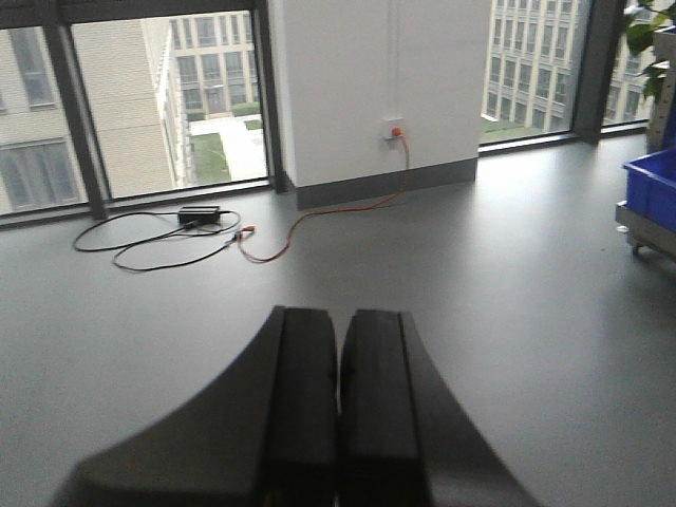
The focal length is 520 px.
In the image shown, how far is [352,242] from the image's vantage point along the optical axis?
201.8cm

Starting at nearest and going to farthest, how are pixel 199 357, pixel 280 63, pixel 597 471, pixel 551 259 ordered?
pixel 597 471, pixel 199 357, pixel 551 259, pixel 280 63

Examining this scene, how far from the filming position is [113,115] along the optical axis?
2.31 m

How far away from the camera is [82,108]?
7.373 feet

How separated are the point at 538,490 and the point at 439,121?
1638 mm

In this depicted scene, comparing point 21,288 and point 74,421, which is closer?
point 74,421

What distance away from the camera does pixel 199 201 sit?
8.033 feet

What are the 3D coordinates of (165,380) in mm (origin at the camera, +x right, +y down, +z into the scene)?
(-438, 404, 1391)

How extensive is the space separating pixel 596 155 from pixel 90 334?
8.039 feet

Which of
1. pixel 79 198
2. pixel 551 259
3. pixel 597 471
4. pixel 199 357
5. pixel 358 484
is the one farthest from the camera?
pixel 79 198

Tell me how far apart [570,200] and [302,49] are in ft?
4.22

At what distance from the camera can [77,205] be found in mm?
2415

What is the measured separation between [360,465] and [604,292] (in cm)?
177.5

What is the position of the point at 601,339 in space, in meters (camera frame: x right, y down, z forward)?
(0.741, 0.302, 1.437)

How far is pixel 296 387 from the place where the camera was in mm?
93

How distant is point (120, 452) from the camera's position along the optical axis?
0.263 feet

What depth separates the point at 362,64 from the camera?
215.2 cm

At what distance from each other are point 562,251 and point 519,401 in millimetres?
782

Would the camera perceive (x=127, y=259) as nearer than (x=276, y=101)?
Yes

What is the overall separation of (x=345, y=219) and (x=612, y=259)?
99.3 centimetres

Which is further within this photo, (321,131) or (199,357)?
(321,131)

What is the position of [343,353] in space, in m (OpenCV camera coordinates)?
(0.003, 0.026, 0.111)

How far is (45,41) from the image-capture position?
2.11 metres
